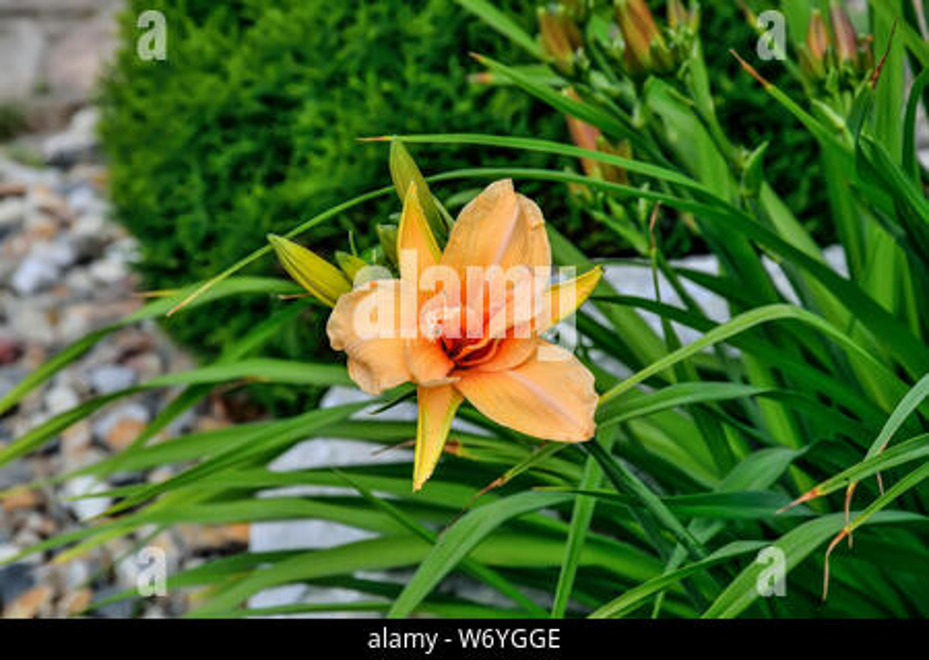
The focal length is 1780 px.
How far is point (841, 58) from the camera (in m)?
0.874
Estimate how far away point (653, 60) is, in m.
0.861
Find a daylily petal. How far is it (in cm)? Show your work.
Pixel: (537, 394)
Opposite edges: (455, 386), (595, 403)
Size in pixels = √((595 − 455)² + (403 − 386)²) = 141 px
Actual size ≈ 5.3 cm
Depth = focal length × actual size ÷ size in pixels = 1780 × 5.3 ÷ 141 = 66.9 cm
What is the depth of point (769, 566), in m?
0.771
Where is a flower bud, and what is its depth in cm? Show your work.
Pixel: (310, 271)
Opposite edges: (269, 236), (341, 293)
Size in pixels = √((341 − 269)² + (293 − 236)²) = 92 px
Actual size ≈ 3.5 cm
Depth = focal length × actual size ÷ size in pixels = 1780 × 3.5 ÷ 92 = 67.7 cm
